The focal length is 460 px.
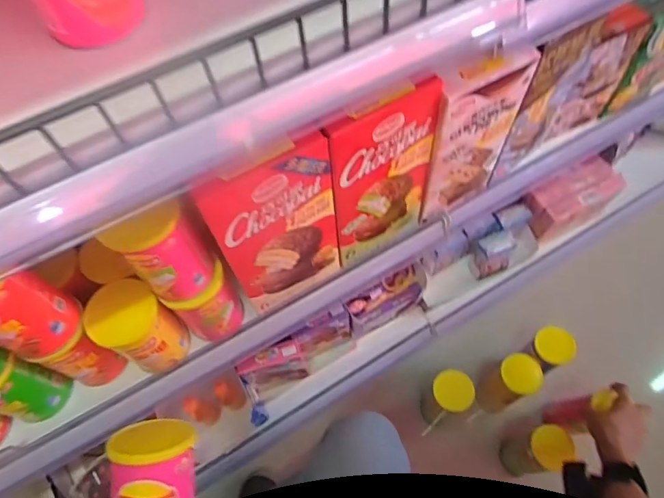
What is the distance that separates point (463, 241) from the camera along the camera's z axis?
88.2 cm

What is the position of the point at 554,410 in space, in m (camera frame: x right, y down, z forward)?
(0.428, 0.310, 0.886)

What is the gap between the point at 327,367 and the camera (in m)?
0.892

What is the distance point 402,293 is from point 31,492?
28.75 inches

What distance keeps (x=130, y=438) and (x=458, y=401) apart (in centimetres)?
59.1

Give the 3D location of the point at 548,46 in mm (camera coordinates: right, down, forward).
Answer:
(203, -190, 432)

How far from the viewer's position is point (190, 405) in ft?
2.420

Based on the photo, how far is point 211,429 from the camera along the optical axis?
2.643ft

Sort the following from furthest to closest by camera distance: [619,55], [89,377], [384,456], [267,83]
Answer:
[384,456] > [619,55] > [89,377] > [267,83]

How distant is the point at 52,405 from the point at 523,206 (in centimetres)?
81.6

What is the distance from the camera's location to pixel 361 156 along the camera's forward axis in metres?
0.417

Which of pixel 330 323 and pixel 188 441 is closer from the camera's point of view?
pixel 188 441

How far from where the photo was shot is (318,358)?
0.861 metres

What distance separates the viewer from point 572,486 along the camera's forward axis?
661 mm

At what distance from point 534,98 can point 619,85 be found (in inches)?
8.33

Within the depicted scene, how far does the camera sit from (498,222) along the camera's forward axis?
0.888 meters

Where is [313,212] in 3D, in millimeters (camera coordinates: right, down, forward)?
(-18, -35, 443)

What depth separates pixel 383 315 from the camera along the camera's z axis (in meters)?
0.847

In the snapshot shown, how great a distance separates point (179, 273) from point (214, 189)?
0.332 ft

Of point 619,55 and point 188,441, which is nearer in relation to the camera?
point 188,441

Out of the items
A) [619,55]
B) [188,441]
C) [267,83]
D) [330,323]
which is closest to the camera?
[267,83]

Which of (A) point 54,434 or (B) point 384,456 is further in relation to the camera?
(B) point 384,456

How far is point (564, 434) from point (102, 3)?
842mm
